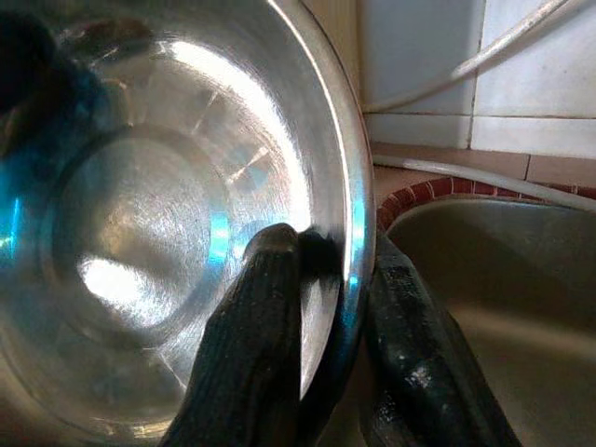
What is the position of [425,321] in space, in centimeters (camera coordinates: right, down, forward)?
(2.1, 1.7, 6.0)

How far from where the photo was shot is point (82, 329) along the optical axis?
13.8 cm

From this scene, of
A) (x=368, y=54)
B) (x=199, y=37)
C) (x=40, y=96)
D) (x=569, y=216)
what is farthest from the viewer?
(x=368, y=54)

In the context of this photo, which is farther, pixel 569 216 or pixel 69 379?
pixel 569 216

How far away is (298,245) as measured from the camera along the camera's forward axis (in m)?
0.08

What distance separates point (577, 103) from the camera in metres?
0.33

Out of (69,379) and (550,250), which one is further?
(550,250)

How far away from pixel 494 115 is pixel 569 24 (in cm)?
8.9

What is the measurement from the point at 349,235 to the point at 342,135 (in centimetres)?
2.0

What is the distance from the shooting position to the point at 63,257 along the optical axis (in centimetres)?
14.2

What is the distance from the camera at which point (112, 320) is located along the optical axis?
5.29 inches

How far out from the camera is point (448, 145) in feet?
1.33

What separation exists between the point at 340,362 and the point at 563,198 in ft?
1.00

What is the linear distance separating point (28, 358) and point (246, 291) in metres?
0.12

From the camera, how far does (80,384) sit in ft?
0.44

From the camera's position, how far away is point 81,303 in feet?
0.46

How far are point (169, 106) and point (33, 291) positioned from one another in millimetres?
88

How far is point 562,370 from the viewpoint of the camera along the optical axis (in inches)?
12.30

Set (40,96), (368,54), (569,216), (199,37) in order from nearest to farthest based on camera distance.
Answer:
(199,37)
(40,96)
(569,216)
(368,54)

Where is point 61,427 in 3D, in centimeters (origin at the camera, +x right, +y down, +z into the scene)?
(-8.2, 7.4, 13.0)

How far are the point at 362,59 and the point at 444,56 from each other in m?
0.09

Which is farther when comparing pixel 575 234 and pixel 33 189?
pixel 575 234

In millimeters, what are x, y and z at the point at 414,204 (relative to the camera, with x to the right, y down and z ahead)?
(106, -12, 331)
